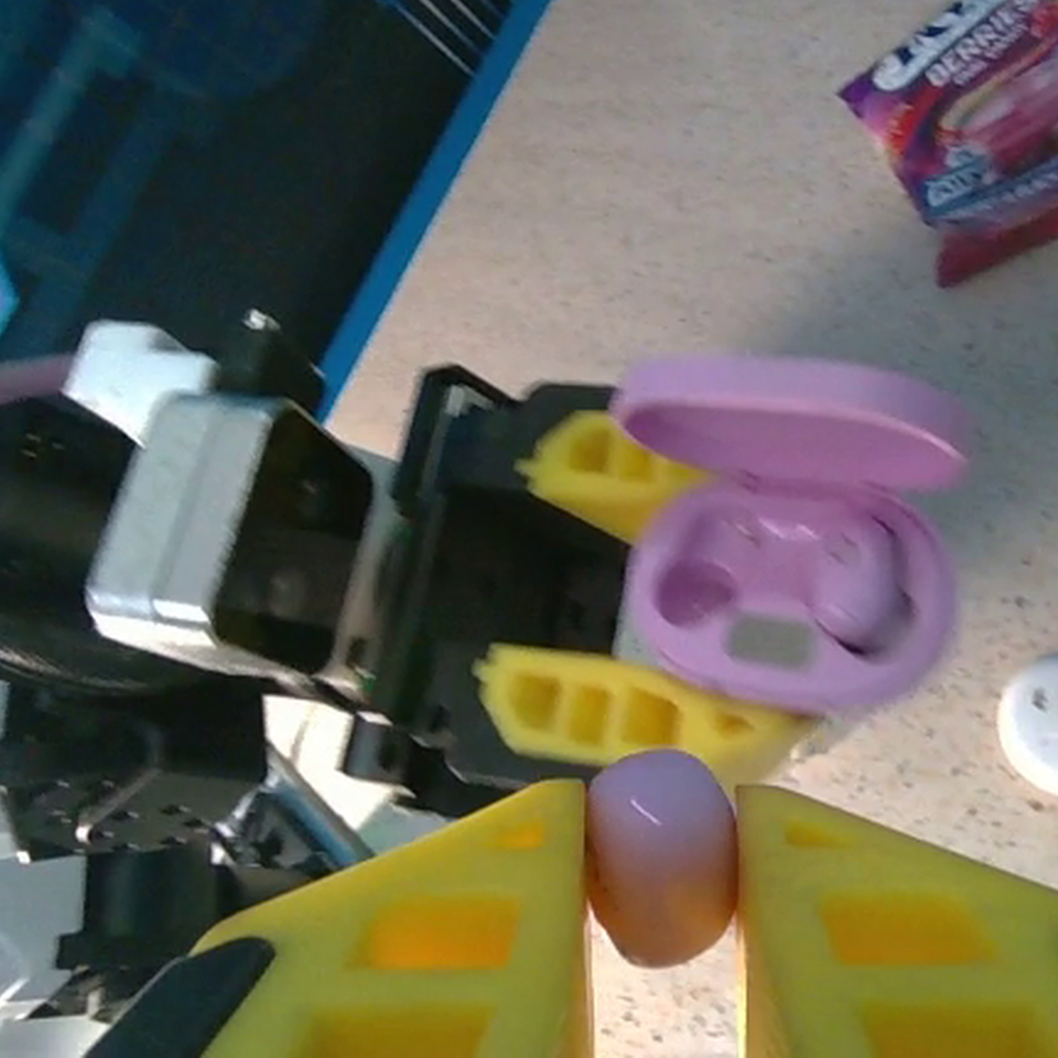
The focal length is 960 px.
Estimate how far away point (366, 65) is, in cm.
73.5
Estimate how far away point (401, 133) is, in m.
0.770
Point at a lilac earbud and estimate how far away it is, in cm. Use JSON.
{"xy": [857, 602], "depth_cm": 16.0}
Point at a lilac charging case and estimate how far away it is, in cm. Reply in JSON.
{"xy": [813, 445], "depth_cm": 15.7}
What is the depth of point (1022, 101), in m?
0.406
